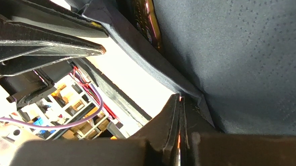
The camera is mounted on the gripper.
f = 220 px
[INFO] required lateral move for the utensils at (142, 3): left
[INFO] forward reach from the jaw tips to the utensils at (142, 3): 0.006 meters
